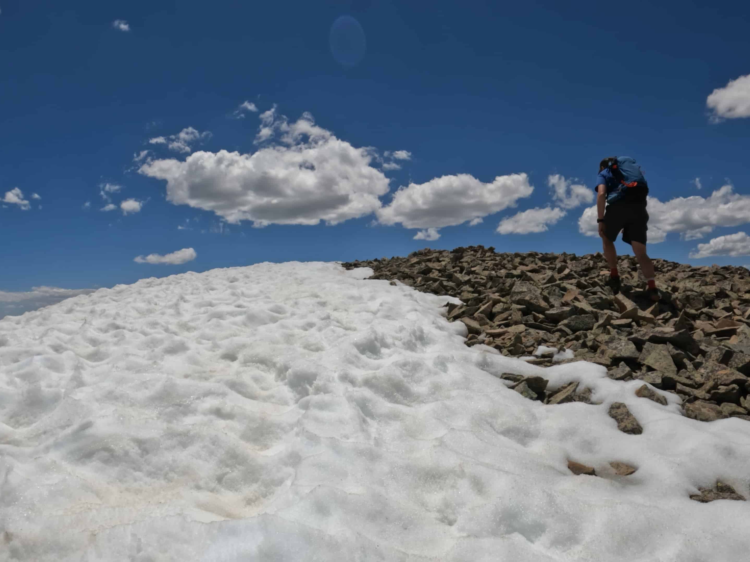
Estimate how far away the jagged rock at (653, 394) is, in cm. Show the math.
Endpoints: (635, 391), (667, 402)
Real size ≈ 29.0 cm
Apparent size = sqrt((667 - 635)^2 + (402 - 391)^2) = 34 px
Focal length ≈ 500 px
Distance = focal length * real size / apparent size = 500 * 29.0 / 34 = 426.5 cm
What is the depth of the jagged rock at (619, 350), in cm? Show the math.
Endpoints: (604, 347), (639, 352)
Real size ≈ 35.2 cm
Apparent size = sqrt((639 - 604)^2 + (352 - 347)^2) = 35 px
Distance = focal length * real size / apparent size = 500 * 35.2 / 35 = 502.9 cm
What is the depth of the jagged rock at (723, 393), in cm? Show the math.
Endpoints: (710, 393), (740, 393)
Real size ≈ 25.2 cm
Apparent size = 740 - 710 = 30 px
Distance = focal length * real size / apparent size = 500 * 25.2 / 30 = 420.0 cm
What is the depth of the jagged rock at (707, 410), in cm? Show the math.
Endpoints: (684, 407), (725, 416)
Real size ≈ 33.9 cm
Apparent size = sqrt((725 - 684)^2 + (416 - 407)^2) = 42 px
Distance = focal length * real size / apparent size = 500 * 33.9 / 42 = 403.6 cm
